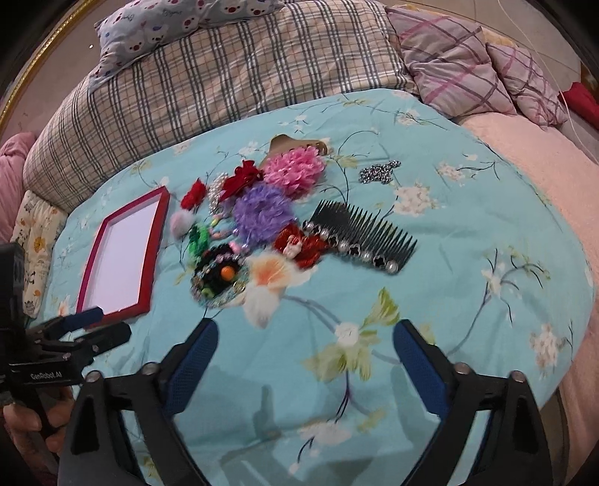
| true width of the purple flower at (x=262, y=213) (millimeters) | 74 |
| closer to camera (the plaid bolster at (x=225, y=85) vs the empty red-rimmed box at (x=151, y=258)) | empty red-rimmed box |
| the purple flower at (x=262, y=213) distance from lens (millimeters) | 258 |
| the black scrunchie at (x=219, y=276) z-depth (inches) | 9 |
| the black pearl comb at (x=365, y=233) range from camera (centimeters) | 22 |
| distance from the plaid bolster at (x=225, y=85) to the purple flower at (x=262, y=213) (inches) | 18 |
